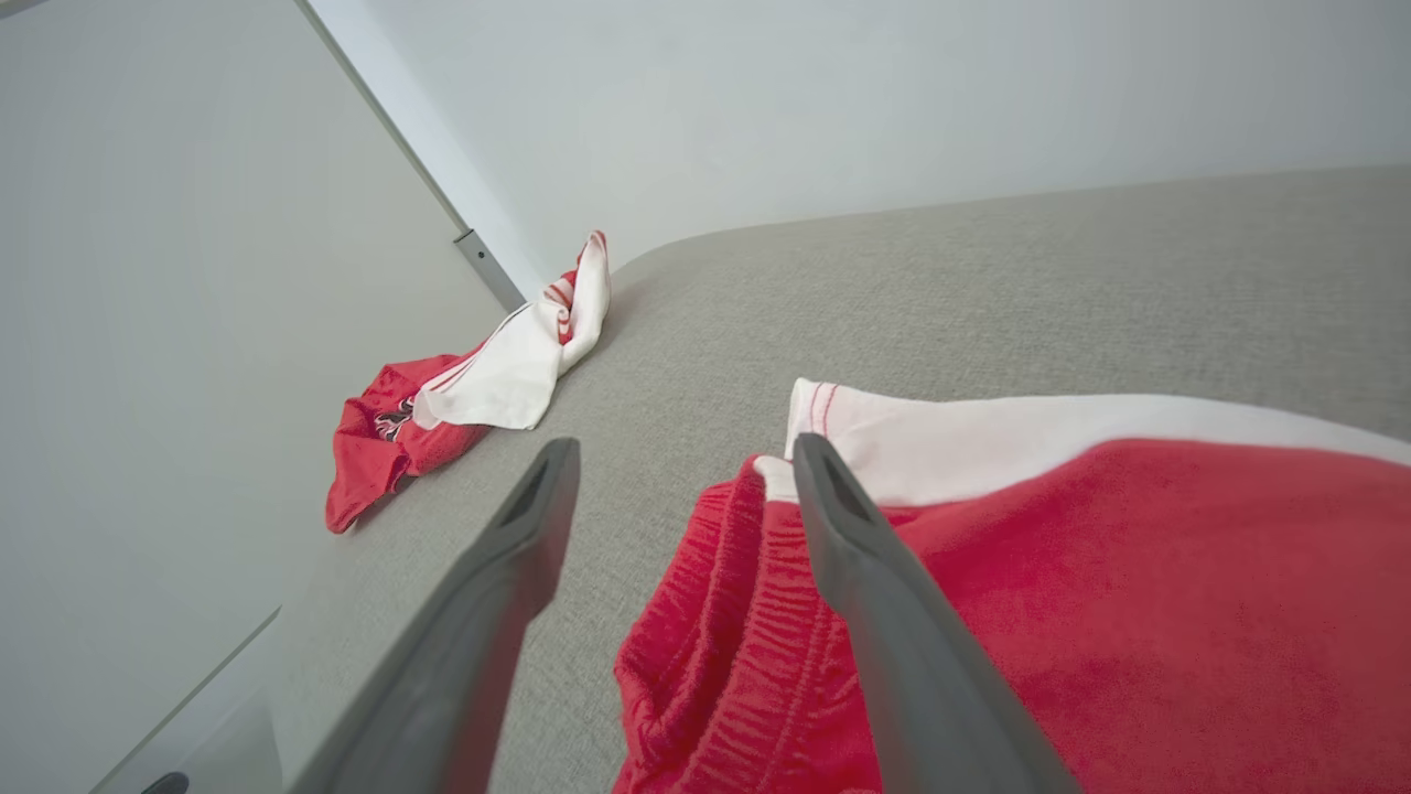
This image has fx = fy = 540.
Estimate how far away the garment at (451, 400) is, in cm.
40.2
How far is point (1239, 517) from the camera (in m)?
0.103
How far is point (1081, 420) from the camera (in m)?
0.130
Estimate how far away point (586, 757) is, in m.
0.177
